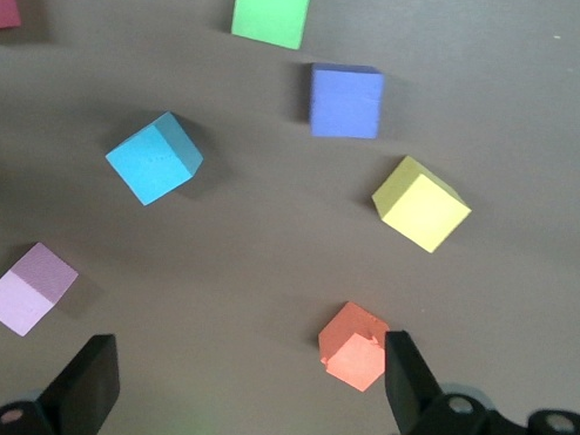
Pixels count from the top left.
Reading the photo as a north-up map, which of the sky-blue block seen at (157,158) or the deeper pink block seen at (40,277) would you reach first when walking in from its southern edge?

The deeper pink block

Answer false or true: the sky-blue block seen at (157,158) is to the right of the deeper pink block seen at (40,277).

True

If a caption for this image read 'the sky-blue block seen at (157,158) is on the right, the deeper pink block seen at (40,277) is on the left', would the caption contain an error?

No

